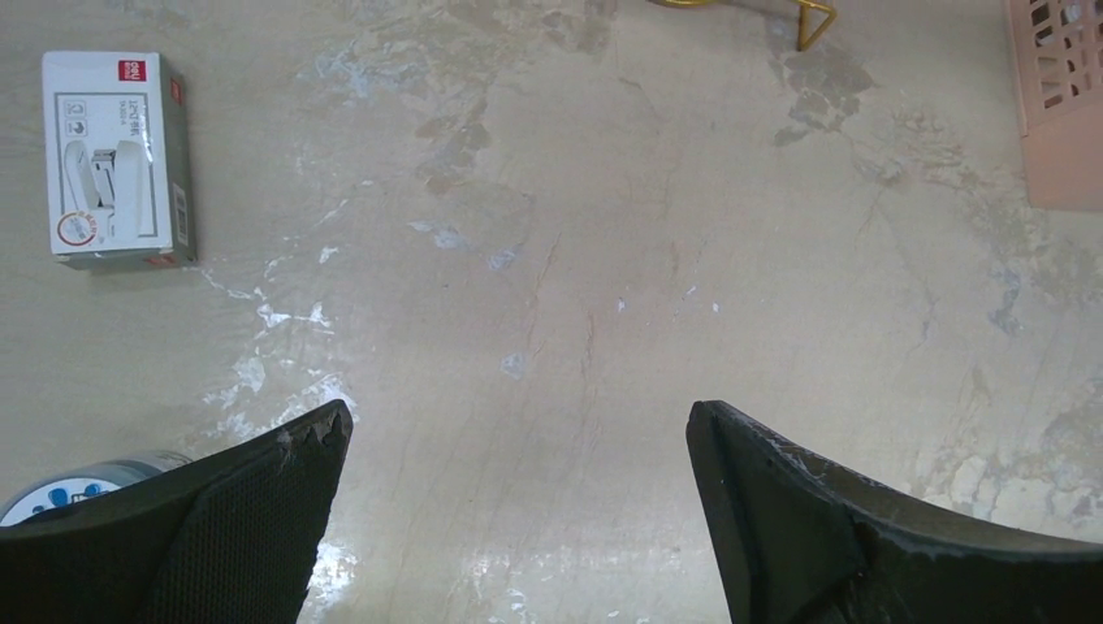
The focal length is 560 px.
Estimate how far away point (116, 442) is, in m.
0.303
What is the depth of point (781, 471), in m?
0.101
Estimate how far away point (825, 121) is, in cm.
44.3
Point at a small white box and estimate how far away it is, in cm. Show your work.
Position in the image: (119, 156)
Endpoints: (114, 52), (122, 257)
Apparent size = sqrt((122 - 114)**2 + (257 - 52)**2) = 205 px
True size ~ 11.0 cm
Distance = focal length * true size / apparent size = 560 * 11.0 / 205 = 30.0 cm
